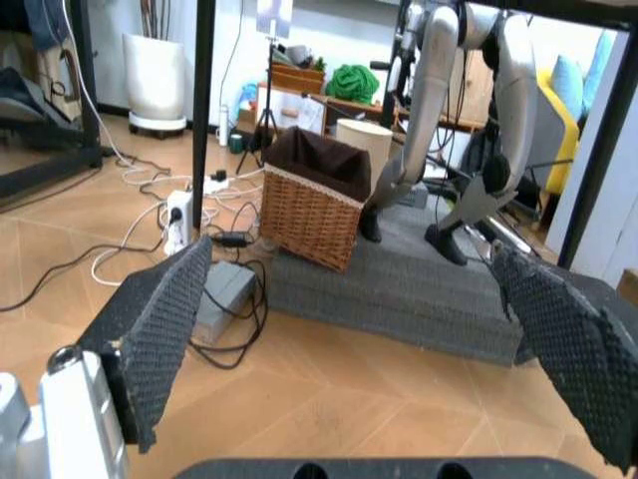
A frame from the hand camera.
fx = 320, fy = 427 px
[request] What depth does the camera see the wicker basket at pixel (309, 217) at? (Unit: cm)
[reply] 96.4 cm
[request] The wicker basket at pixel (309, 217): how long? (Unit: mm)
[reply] 291 mm
